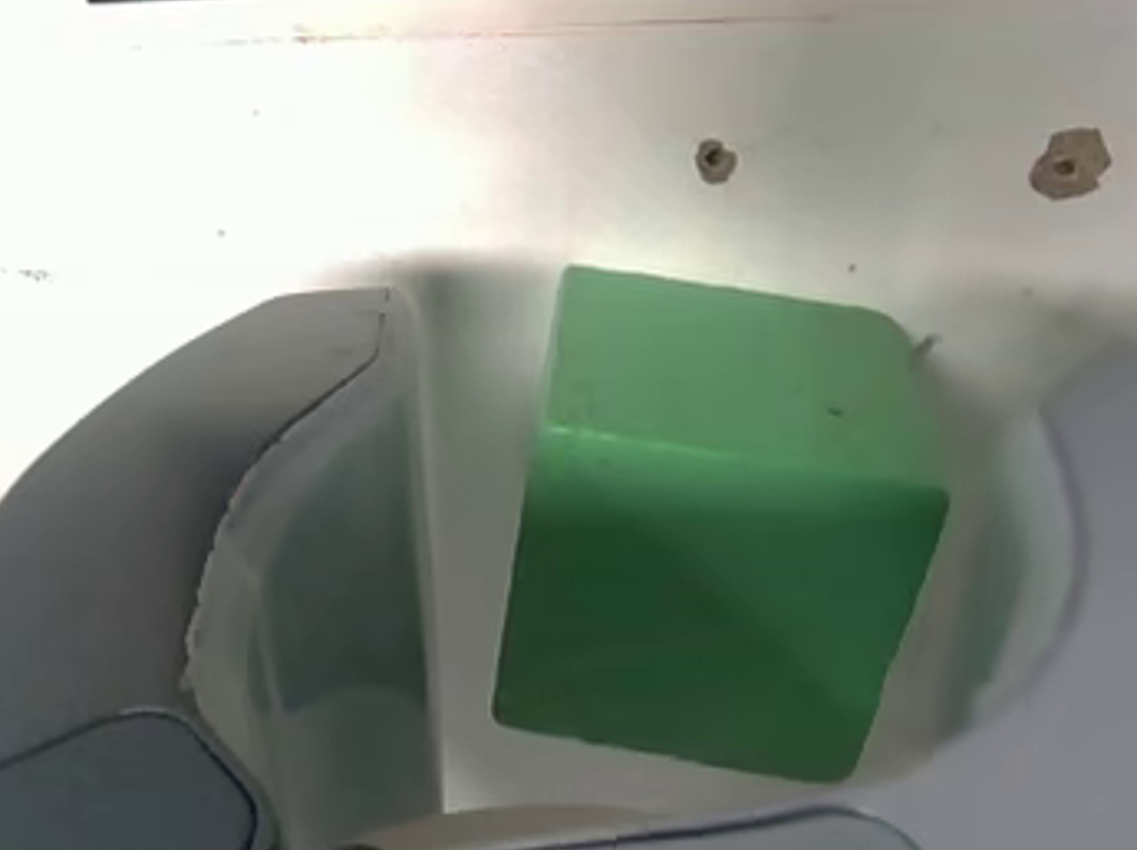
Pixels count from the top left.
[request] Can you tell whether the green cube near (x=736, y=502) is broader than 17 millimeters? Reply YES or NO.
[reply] YES
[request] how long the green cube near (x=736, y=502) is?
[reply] 54 millimeters
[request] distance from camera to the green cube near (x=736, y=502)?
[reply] 120 millimeters
